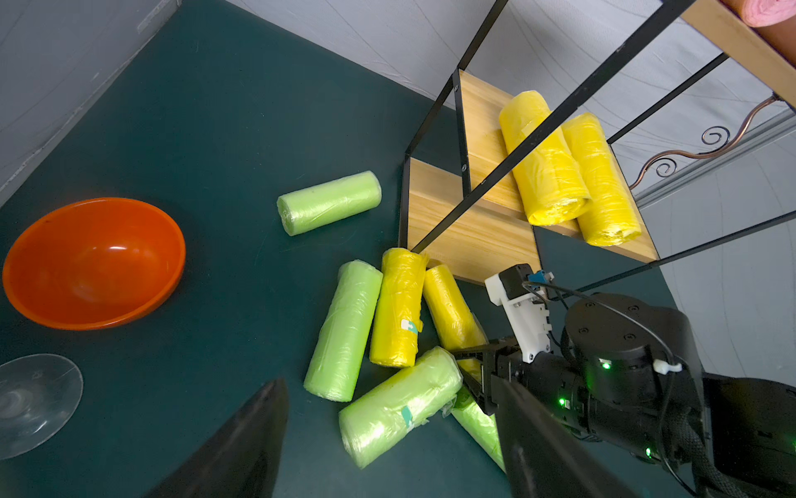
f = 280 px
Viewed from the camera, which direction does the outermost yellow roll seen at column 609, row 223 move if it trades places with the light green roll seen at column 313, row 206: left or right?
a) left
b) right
a

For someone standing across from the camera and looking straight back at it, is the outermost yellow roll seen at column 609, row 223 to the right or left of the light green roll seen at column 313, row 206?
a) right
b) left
b

